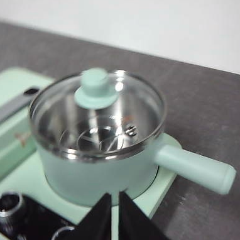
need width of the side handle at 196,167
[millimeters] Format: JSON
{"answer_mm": 29}
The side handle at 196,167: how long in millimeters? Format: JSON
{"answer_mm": 82}
